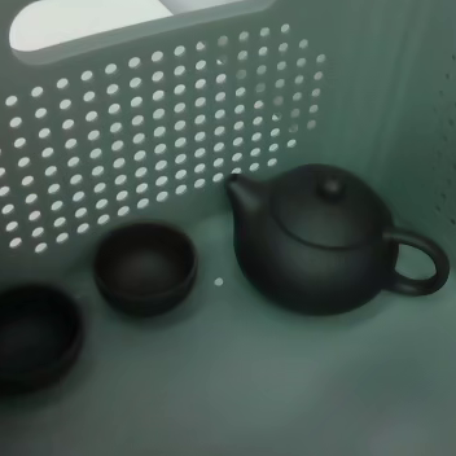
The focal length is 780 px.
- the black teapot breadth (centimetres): 8
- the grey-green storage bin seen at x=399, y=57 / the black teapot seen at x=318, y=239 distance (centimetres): 10
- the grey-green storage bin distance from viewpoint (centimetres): 38
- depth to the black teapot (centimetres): 37
